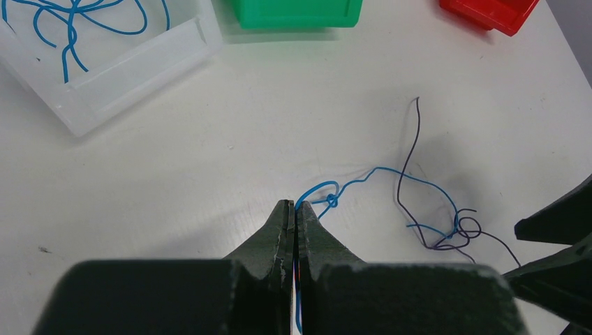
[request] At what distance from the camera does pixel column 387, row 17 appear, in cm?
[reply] 36.5 cm
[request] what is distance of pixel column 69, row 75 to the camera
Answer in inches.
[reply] 8.2 in
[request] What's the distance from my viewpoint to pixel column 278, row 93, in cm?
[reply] 27.5 cm
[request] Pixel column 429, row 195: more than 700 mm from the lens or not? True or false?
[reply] false
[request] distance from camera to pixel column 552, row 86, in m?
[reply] 0.486 m
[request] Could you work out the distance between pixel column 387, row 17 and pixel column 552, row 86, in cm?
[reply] 33.1 cm
